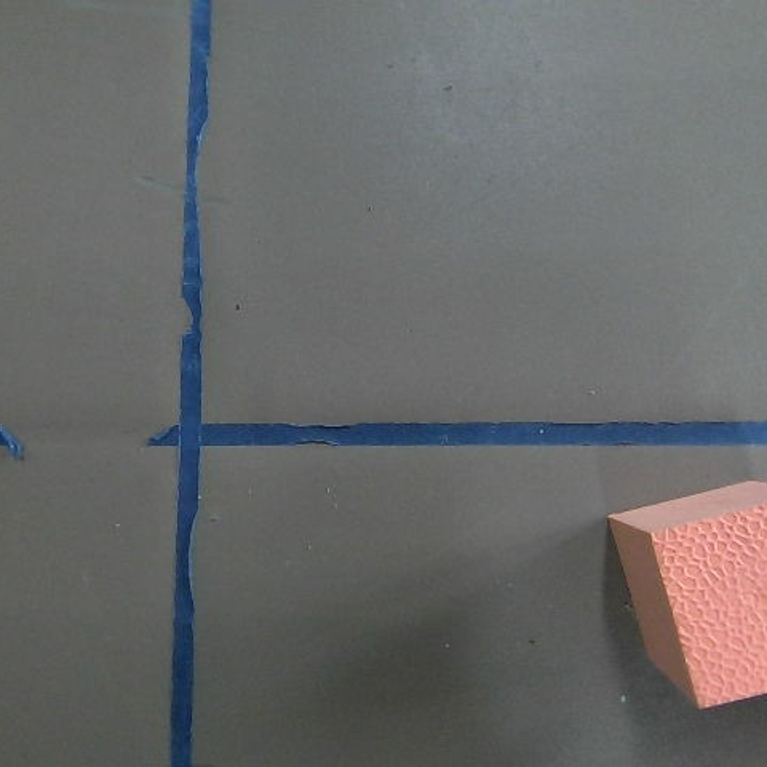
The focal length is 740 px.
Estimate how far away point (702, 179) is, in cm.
31.9
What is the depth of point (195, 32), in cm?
34.5
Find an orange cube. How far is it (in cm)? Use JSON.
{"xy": [747, 611], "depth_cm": 24.8}
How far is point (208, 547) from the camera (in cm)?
32.6
